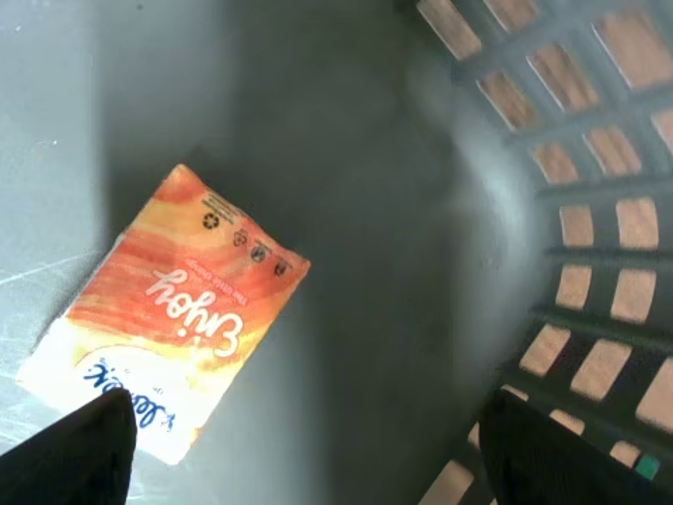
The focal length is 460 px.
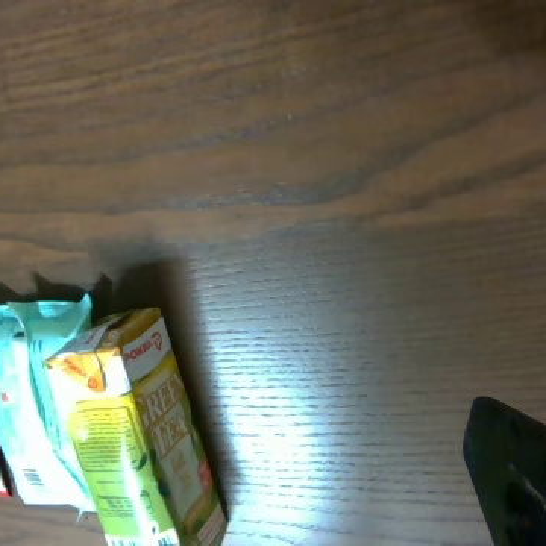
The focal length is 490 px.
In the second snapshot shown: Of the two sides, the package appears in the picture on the left.
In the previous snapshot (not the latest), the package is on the left.
